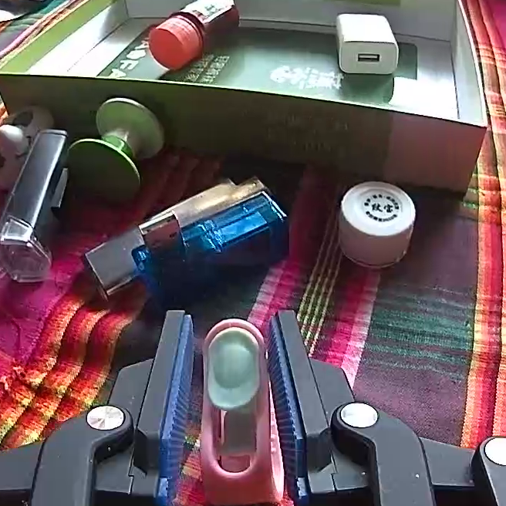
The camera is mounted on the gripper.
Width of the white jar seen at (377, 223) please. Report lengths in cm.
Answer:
2.6 cm, roughly.
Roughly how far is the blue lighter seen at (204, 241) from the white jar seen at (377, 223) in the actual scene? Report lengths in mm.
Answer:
58 mm
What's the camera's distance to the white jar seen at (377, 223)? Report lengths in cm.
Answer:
About 15.4 cm from the camera.
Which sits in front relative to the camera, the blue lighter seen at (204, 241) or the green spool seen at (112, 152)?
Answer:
Should be the blue lighter.
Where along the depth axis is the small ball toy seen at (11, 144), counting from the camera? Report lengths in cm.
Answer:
Maybe 20.7 cm.
